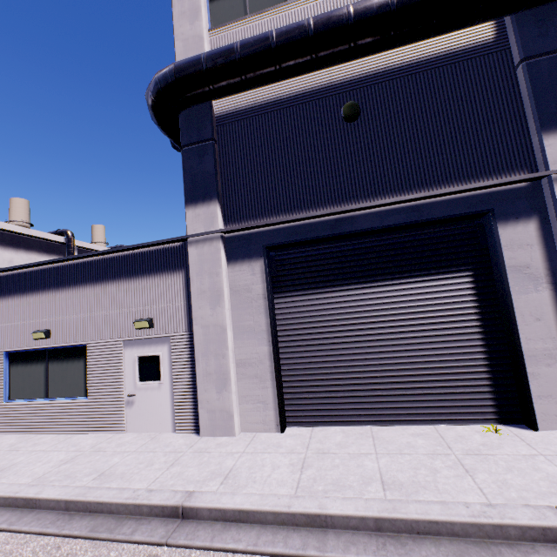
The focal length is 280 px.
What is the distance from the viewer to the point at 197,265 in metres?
7.10

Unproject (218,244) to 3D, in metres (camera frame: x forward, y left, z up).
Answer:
(7.02, 1.50, 0.84)

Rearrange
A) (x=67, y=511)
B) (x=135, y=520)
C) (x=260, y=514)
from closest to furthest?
(x=260, y=514) → (x=135, y=520) → (x=67, y=511)

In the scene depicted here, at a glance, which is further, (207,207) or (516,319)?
(207,207)

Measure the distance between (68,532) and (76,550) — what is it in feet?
1.41

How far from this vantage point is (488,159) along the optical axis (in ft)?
19.6

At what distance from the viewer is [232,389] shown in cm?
660

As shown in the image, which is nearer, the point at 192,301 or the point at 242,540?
the point at 242,540

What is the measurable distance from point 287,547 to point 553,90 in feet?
30.4

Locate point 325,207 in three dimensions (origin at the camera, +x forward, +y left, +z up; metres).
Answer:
(6.70, -1.12, 1.71)

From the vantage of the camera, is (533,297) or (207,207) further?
(207,207)

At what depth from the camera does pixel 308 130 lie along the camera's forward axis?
6.98 meters

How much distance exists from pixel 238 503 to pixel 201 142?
785 cm

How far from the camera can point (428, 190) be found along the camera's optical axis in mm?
6203

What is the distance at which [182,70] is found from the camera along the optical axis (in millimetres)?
6621

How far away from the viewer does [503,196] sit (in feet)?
19.2

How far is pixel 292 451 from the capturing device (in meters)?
5.52

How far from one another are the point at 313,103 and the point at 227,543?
28.6 feet

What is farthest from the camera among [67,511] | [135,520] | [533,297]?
[533,297]

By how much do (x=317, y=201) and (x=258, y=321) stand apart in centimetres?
325

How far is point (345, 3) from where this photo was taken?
7.08 meters

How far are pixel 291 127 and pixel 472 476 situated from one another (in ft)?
25.8

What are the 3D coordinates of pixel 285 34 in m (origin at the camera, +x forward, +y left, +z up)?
(6.07, -0.16, 5.32)
